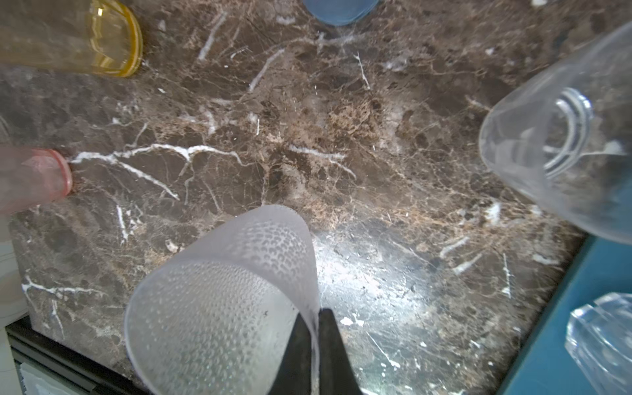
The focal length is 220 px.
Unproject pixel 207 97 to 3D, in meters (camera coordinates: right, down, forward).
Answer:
(-0.095, -0.082, 0.198)

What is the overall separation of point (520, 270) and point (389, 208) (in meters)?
0.101

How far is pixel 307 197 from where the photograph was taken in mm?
193

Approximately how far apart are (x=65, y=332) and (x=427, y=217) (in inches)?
21.37

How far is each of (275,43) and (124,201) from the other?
0.768 ft

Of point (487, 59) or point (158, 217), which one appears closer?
point (487, 59)

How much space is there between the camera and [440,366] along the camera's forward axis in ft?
0.639

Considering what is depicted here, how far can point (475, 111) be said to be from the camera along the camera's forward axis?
149 mm

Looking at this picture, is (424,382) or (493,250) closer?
(493,250)

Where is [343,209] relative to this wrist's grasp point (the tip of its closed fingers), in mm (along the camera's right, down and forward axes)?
(23, -40, 92)

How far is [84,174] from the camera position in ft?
0.853

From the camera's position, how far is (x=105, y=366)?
0.339 m

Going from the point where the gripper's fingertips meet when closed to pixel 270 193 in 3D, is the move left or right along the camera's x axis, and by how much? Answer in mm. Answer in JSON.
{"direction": "left", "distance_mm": 41}

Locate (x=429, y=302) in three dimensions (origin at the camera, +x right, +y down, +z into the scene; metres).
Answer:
(0.096, 0.083, 0.185)

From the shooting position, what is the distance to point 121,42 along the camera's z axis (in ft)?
0.619

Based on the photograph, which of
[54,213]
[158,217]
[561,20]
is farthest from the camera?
[54,213]

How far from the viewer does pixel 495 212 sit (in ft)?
0.520

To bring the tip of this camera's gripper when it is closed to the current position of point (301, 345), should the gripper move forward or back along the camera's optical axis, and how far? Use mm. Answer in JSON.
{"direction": "back", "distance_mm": 22}

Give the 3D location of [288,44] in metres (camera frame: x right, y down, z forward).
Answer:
(-0.020, -0.109, 0.170)

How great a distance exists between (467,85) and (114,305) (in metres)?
0.453

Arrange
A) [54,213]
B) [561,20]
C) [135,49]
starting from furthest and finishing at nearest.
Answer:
1. [54,213]
2. [135,49]
3. [561,20]

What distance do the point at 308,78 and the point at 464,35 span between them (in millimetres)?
106

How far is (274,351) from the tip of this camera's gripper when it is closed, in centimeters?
3.0

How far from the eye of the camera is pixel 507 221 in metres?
0.158

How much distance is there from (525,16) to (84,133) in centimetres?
40.0

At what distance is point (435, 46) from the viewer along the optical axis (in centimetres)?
14.7

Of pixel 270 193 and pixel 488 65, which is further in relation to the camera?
pixel 270 193
